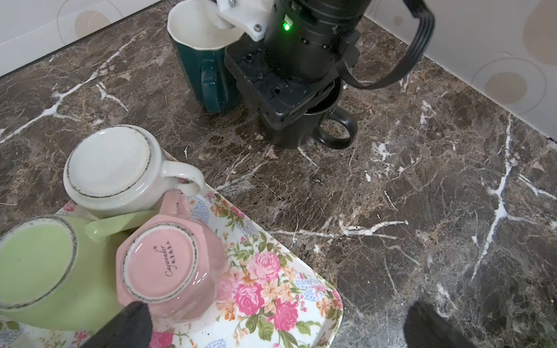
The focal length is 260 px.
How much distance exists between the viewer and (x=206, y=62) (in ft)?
0.870

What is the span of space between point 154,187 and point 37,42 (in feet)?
1.207

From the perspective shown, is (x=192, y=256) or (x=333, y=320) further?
(x=333, y=320)

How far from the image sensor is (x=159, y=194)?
24.8 cm

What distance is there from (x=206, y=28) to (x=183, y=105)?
11.8cm

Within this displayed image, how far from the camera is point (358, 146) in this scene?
35.8 centimetres

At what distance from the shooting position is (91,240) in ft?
0.627

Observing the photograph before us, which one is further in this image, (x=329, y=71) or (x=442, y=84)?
(x=442, y=84)

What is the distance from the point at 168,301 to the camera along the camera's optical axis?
0.165 m

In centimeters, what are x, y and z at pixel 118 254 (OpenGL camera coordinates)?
(-10.6, -5.0, -17.4)

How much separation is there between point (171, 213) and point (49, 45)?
40.8 cm

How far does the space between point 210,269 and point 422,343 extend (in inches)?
5.14

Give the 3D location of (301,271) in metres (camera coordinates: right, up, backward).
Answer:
(0.024, -0.095, -0.277)

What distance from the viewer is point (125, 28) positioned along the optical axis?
422mm

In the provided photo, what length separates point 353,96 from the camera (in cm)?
39.4

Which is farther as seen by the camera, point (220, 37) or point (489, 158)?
point (489, 158)

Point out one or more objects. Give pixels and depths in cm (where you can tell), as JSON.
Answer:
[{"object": "floral tray", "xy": [271, 339], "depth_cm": 25.5}, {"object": "marble table", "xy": [433, 198], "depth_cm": 33.4}, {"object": "upside-down pink mug", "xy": [166, 266], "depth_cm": 17.3}, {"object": "upright teal mug", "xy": [198, 56], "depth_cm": 26.3}, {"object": "black mug", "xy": [291, 134]}, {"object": "green mug", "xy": [34, 266], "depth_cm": 17.3}]

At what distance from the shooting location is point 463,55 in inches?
18.50
